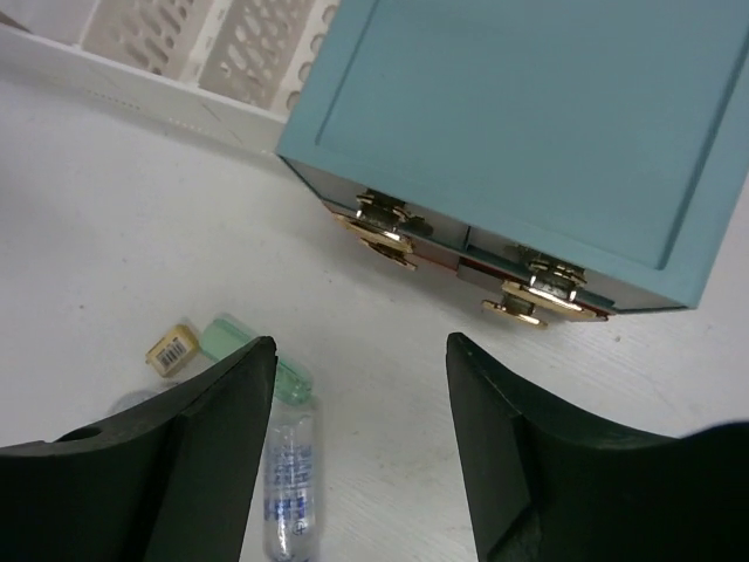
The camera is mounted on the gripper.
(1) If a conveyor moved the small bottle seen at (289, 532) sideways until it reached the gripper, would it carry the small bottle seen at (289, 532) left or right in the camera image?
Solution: Right.
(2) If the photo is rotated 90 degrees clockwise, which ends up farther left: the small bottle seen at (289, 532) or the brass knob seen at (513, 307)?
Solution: The small bottle.
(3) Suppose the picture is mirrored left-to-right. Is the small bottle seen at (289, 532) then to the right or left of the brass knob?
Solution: Right.
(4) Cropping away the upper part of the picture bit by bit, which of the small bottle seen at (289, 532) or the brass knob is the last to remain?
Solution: The small bottle.
